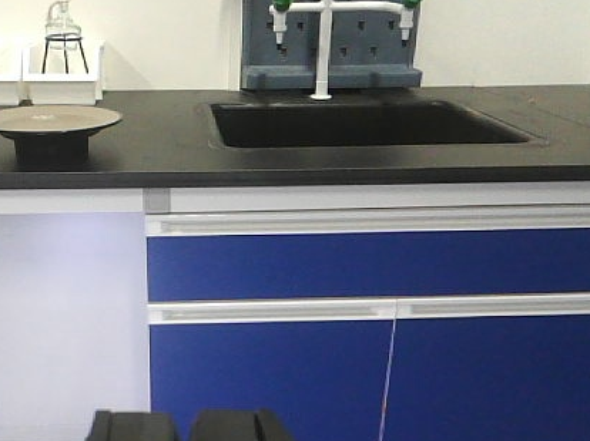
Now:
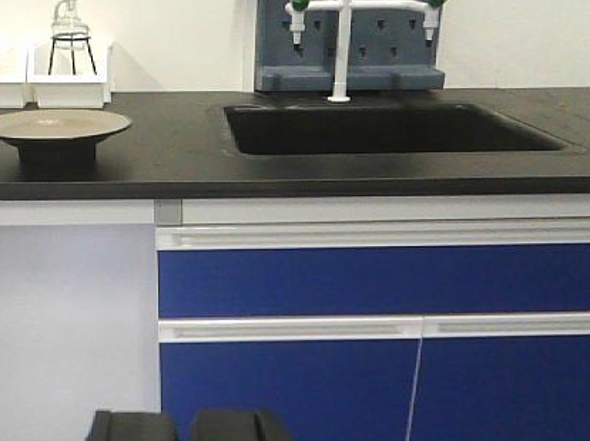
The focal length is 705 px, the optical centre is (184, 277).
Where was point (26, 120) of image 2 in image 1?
[21, 115]
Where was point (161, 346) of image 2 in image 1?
[151, 328]
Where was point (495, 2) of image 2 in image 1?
[470, 3]
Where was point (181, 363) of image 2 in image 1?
[170, 344]
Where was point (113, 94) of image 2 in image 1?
[104, 92]
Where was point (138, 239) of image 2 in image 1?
[129, 227]
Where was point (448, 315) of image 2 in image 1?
[420, 297]
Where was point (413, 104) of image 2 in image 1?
[392, 101]
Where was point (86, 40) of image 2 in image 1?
[78, 40]
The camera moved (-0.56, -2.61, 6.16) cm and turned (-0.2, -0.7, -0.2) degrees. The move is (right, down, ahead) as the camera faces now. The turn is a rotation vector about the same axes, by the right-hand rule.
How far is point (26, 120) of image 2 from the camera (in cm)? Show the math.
Match in image 1: (21, 115)
Lens distortion: small
Without the rotation = (21, 115) rotated by (0.2, 0.7, 0.2) degrees = (30, 112)
Shift in y = 112 - 120 = -8 px, too small to triangulate
Estimated depth ≈ 110.0 cm
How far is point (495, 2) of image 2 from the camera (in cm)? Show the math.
Match in image 1: (470, 3)
Lens distortion: small
Without the rotation = (470, 3) rotated by (0.2, 0.7, 0.2) degrees = (481, 0)
Shift in x = 481 - 495 = -14 px
Pixels from centre = 481 - 184 = 297 px
Depth = (focal length * move right - pixels from centre * move ahead) / shift = (705 * (-0.56) - 297 * 6.16) / (-14) = (-394.8 - 1829.52) / (-14) = -2224.32 / (-14) = 158.9 cm
